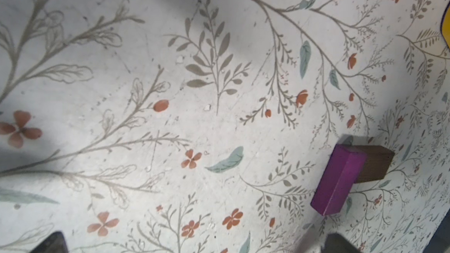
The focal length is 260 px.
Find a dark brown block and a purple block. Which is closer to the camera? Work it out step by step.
Dark brown block: pixel (380, 156), depth ~ 24.0 cm
Purple block: pixel (347, 160), depth ~ 21.3 cm
Compare the depths: 21.3 < 24.0
Closer to the camera: purple block
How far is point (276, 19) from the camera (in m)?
0.143
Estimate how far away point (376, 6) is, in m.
0.185
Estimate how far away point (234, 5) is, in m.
0.127
